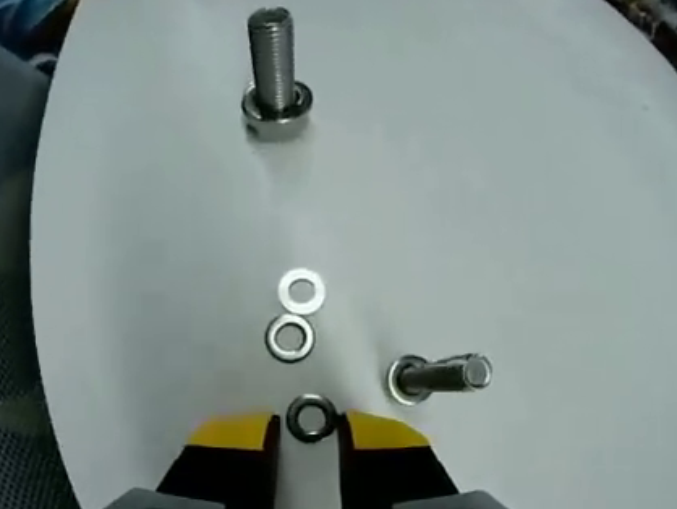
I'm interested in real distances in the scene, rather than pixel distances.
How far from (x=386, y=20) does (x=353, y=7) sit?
0.032 m

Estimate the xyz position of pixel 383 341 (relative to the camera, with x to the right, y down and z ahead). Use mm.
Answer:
(19, 35, 135)

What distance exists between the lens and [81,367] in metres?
0.115

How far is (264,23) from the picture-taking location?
0.113 meters

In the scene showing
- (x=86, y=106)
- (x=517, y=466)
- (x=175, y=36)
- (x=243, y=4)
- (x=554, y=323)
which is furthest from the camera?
(x=243, y=4)

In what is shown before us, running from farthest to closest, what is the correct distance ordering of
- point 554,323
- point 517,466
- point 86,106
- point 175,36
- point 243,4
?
point 243,4 > point 175,36 > point 86,106 > point 554,323 > point 517,466

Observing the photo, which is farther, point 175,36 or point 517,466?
point 175,36

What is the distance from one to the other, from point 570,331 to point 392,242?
108 mm

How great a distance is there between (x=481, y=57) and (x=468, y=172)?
134 millimetres

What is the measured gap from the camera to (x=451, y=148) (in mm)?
179

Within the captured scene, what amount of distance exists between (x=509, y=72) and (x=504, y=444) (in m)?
0.259

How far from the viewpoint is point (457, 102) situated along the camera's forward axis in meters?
0.197

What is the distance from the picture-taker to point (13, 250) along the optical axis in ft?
0.438

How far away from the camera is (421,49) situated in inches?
8.63

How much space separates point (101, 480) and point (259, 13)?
0.212m

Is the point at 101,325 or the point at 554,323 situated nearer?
the point at 101,325

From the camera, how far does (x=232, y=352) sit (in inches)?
5.01

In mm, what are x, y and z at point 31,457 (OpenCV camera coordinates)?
(-148, 102, 94)

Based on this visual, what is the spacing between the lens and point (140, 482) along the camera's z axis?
10.0cm

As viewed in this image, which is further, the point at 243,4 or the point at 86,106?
the point at 243,4

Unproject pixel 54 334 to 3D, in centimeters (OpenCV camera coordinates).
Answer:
(-13.4, 3.8, 11.8)

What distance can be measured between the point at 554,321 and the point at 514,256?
0.040m

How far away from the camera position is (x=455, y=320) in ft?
0.465
